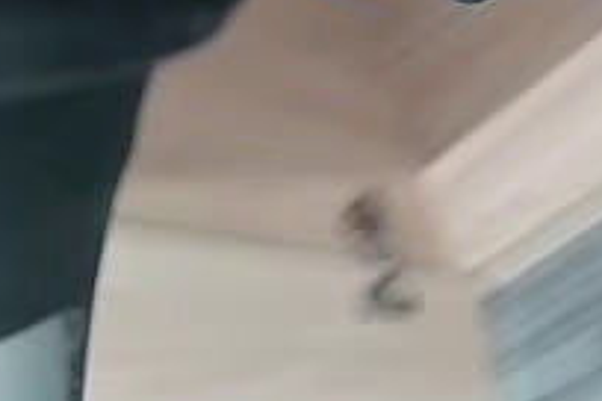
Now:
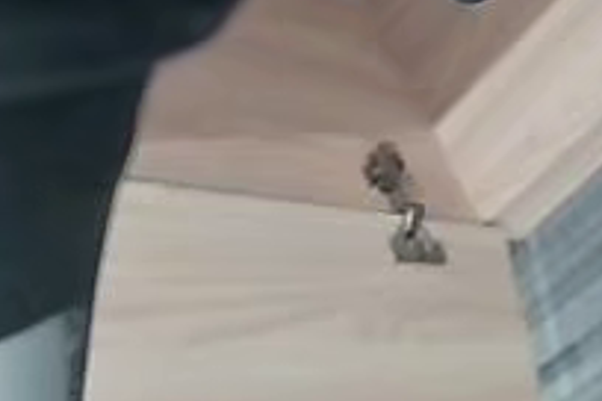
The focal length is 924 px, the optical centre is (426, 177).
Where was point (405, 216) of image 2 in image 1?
[385, 265]
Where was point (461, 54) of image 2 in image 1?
[462, 104]
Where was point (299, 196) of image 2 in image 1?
[283, 242]
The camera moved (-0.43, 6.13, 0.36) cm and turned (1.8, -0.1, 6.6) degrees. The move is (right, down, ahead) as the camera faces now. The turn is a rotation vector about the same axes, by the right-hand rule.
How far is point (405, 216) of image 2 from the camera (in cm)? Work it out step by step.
In image 1: (385, 265)
Lens distortion: small
Without the rotation = (385, 265) rotated by (-1.8, 0.1, -6.6) degrees = (399, 298)
Disparity in y = 298 − 216 = 82 px
Pixels from centre = 298 − 177 = 121 px
Depth = (focal length × move down − pixels from centre × move ahead) / disparity = (924 × 6.13 − 121 × 0.36) / 82 = (5664.12 − 43.56) / 82 = 5620.56 / 82 = 68.5 cm
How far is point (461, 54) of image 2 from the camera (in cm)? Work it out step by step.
In image 1: (462, 104)
Lens distortion: small
Without the rotation = (462, 104) rotated by (-1.8, 0.1, -6.6) degrees = (457, 129)
Disparity in y = 129 − 54 = 75 px
Pixels from centre = 129 − 177 = -48 px
Depth = (focal length × move down − pixels from centre × move ahead) / disparity = (924 × 6.13 − (-48) × 0.36) / 75 = (5664.12 − (-17.28)) / 75 = 5681.4 / 75 = 75.8 cm
